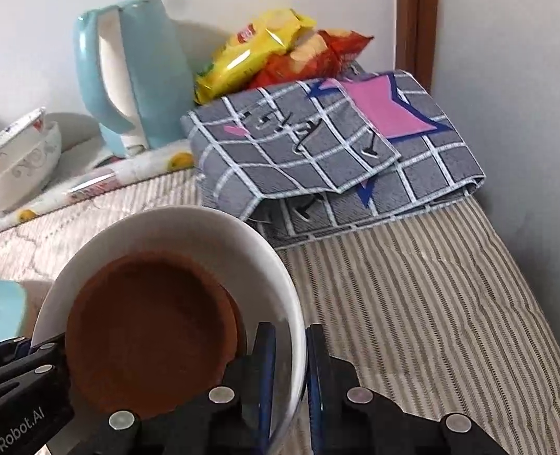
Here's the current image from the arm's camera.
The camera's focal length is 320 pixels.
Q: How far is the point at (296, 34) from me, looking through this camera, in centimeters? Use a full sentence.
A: Measured from the camera, the point at (296, 34) is 35.2 cm away.
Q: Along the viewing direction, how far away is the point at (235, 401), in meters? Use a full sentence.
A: Seen from the camera, the point at (235, 401) lies at a depth of 0.073 m.
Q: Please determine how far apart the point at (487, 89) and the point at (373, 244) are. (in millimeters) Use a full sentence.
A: Going straight from the point at (487, 89) to the point at (373, 244) covers 308 mm.
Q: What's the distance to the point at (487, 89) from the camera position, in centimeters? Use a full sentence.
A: The point at (487, 89) sits 35.2 cm from the camera.
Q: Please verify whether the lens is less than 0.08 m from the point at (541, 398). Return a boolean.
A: false
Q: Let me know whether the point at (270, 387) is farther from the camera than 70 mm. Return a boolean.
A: true
